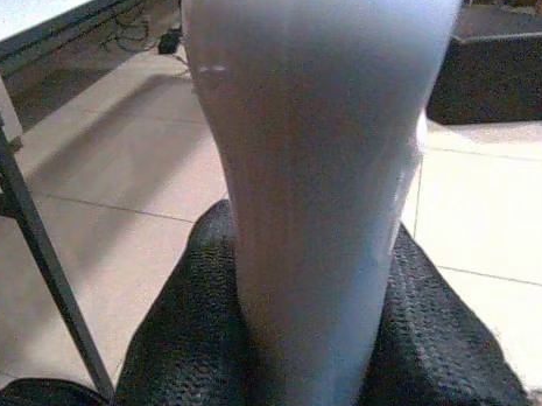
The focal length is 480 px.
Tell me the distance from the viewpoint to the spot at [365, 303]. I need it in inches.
2.3 inches
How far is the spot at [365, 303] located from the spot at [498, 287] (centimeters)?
106.4 centimeters
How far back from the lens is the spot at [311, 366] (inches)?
2.5 inches
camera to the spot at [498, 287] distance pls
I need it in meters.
1.007 meters
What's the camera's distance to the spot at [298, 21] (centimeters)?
5.8 centimeters
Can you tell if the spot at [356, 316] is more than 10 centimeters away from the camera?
no
